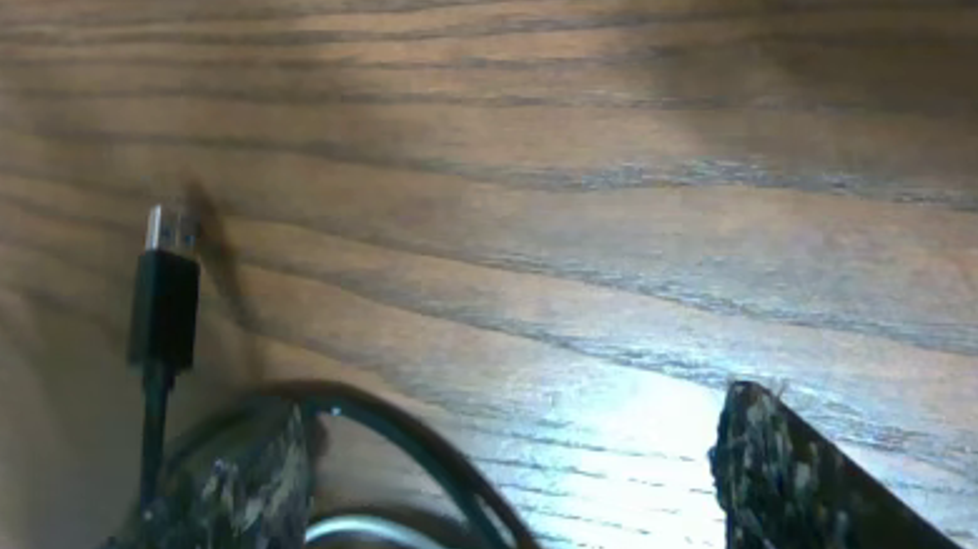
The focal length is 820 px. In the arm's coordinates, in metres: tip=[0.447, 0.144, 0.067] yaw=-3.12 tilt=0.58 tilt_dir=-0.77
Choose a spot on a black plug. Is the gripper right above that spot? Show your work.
Black plug: pixel (169, 269)
Going straight down, the gripper lands at: (648, 349)
Gap right in the image ≈ -0.117 m
Gap up in the image ≈ 0.010 m
Image right, in the arm's axes = (cos(yaw), sin(yaw)) = (cos(-3.12), sin(-3.12)) = (-1.000, -0.022)
Image up, in the arm's axes = (-sin(yaw), cos(yaw)) = (0.022, -1.000)
Move = gap right × image right + gap up × image up = -0.117 × (-1.000, -0.022) + 0.010 × (0.022, -1.000) = (0.117, -0.007) m
Target = tip + move = (0.447, 0.144) + (0.117, -0.007) = (0.564, 0.137) m
Length of the move = √(0.117² + (-0.007)²) = 0.117 m
Lined up (within 0.02 m)? 0.117 ≥ 0.02, so no
